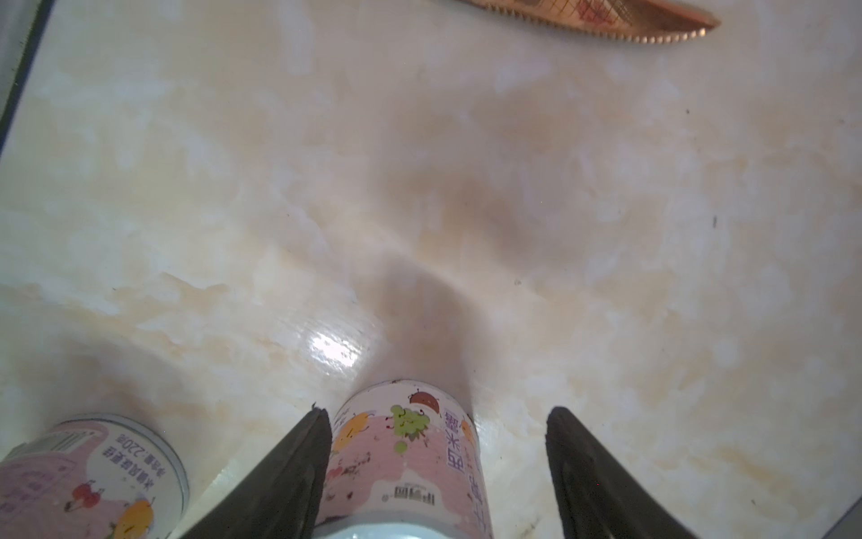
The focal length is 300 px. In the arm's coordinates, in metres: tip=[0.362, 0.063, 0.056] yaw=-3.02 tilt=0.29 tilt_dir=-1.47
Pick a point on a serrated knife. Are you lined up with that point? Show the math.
Serrated knife: at (606, 19)
Where the gripper would land: (431, 354)
Error right in the image ≈ 0.066 m
Error up in the image ≈ 0.130 m
Image right, in the arm's axes = (cos(yaw), sin(yaw)) = (cos(-3.02), sin(-3.02)) = (-0.993, -0.121)
Image up, in the arm's axes = (-sin(yaw), cos(yaw)) = (0.121, -0.993)
Move = error right * image right + error up * image up = 0.066 * (-0.993, -0.121) + 0.130 * (0.121, -0.993) = (-0.050, -0.137) m
Goal = tip + move = (0.362, 0.063) + (-0.050, -0.137) = (0.312, -0.074) m
Distance to move = sqrt((-0.050)^2 + (-0.137)^2) = 0.146 m
Lined up (within 0.02 m)? 0.146 >= 0.02, so no
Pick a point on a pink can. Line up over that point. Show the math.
Pink can: at (406, 448)
Where the gripper would land: (431, 354)
Error right in the image ≈ -0.010 m
Error up in the image ≈ -0.012 m
Image right, in the arm's axes = (cos(yaw), sin(yaw)) = (cos(-3.02), sin(-3.02)) = (-0.993, -0.121)
Image up, in the arm's axes = (-sin(yaw), cos(yaw)) = (0.121, -0.993)
Move = error right * image right + error up * image up = -0.010 * (-0.993, -0.121) + (-0.012) * (0.121, -0.993) = (0.008, 0.013) m
Goal = tip + move = (0.362, 0.063) + (0.008, 0.013) = (0.370, 0.076) m
Distance to move = sqrt(0.008^2 + 0.013^2) = 0.015 m
Lined up before moving (within 0.02 m)? 0.015 < 0.02, so yes
